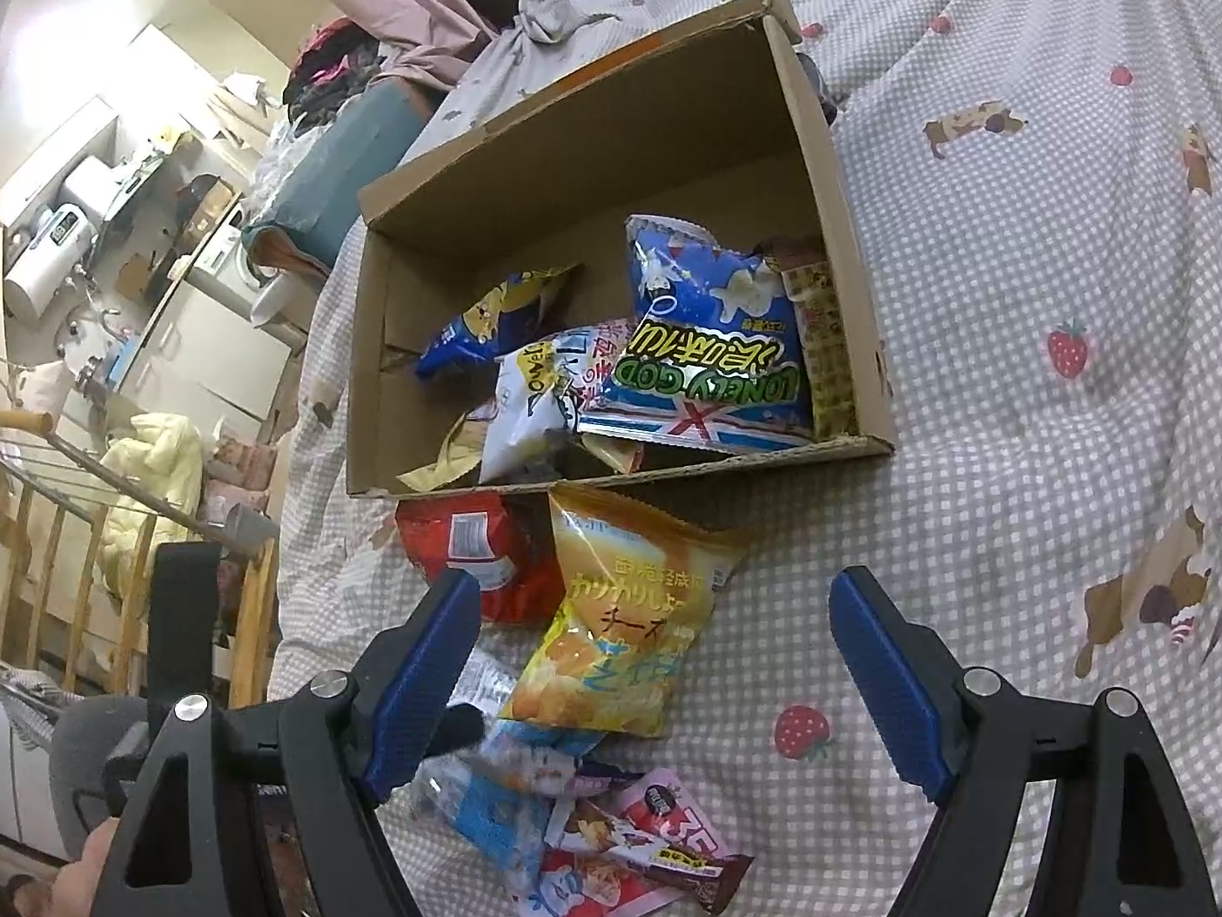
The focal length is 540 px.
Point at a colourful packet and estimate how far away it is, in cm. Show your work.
Position in the image: (708, 374)
Opposite edges: (692, 447), (719, 248)
Apparent size = √((719 − 692)² + (447 − 248)²) = 201 px
Physical size ≈ 8.8 cm
Depth = focal length × physical size ÷ apparent size = 540 × 8.8 ÷ 201 = 23.6 cm
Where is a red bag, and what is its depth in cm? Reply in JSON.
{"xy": [480, 536], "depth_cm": 21.6}
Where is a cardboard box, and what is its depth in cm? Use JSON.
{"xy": [702, 123], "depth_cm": 24.2}
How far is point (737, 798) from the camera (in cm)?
17.9
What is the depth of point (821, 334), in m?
0.215
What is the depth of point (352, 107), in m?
0.633
